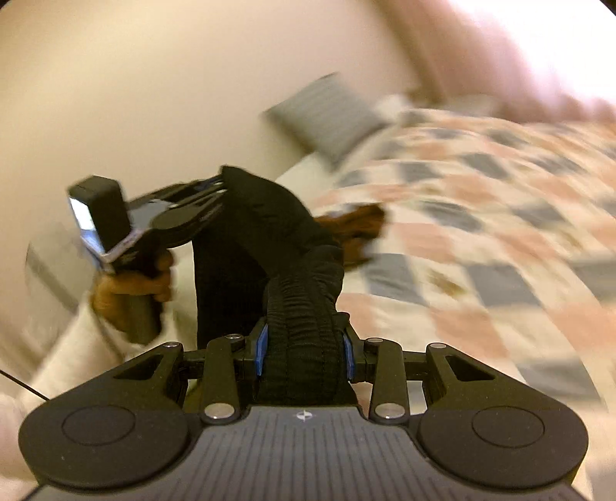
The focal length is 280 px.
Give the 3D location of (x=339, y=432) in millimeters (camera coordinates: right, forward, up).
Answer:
(7, 51, -35)

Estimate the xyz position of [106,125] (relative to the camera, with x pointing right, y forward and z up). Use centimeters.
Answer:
(-81.0, 88.5, 55.8)

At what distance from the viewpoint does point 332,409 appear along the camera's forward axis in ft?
0.192

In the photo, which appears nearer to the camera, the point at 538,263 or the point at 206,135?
the point at 538,263

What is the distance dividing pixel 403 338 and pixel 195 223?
19.07 inches

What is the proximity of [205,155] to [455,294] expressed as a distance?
1.060 meters

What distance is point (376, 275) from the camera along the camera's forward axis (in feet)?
2.230

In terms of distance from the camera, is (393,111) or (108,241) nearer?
(108,241)

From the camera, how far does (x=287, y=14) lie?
1.056 metres

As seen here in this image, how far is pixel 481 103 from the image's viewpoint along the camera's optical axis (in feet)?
4.240

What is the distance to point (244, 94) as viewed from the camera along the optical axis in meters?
1.115

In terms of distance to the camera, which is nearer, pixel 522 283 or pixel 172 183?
pixel 522 283

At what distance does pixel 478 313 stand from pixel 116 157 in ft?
4.297

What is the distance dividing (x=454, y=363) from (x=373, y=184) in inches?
37.93

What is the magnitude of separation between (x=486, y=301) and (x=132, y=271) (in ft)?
1.994

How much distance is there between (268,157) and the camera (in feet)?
4.067

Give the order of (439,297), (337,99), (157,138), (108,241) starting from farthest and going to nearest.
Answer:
(337,99) → (157,138) → (439,297) → (108,241)

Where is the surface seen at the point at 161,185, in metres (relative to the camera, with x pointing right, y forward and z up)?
(-0.585, 1.060, 0.311)

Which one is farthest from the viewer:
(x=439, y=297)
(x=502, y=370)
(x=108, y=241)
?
(x=439, y=297)

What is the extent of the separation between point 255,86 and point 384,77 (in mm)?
806

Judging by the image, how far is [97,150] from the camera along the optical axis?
35.15 inches

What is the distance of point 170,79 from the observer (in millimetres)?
949

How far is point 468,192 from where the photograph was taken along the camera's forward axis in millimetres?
741
